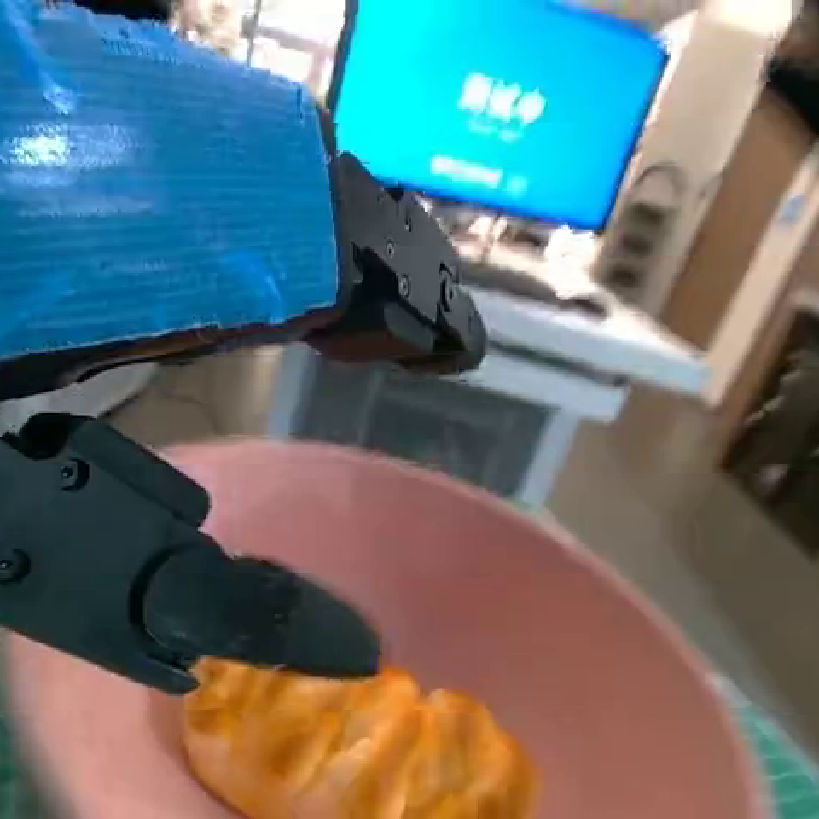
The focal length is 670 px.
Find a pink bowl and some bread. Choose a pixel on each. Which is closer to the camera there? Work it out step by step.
Pink bowl: at (500, 613), depth ~ 26.1 cm
Bread: at (292, 746), depth ~ 18.2 cm
Comparison: 18.2 < 26.1
Closer to the camera: bread
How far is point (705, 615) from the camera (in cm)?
200.9
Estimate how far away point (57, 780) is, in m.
0.123
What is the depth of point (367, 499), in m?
0.281
